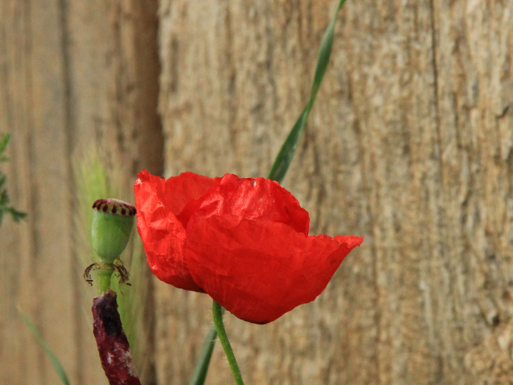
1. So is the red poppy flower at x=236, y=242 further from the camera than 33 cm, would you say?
no
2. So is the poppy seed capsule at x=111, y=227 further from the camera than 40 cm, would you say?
no
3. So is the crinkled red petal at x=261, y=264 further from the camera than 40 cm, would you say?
no
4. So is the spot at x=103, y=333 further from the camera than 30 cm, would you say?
no
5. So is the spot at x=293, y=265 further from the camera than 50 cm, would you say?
no
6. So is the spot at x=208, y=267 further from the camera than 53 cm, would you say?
no
